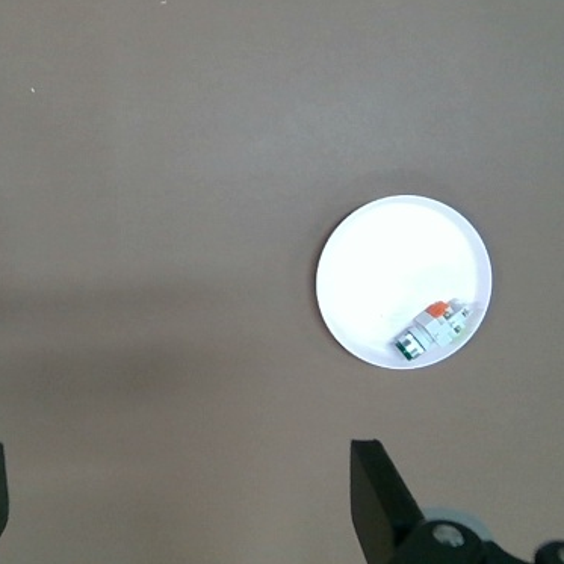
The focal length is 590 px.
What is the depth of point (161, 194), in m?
0.63
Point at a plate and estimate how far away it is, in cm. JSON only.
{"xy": [402, 253], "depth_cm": 62.7}
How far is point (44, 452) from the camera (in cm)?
65.2
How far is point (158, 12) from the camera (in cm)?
61.5
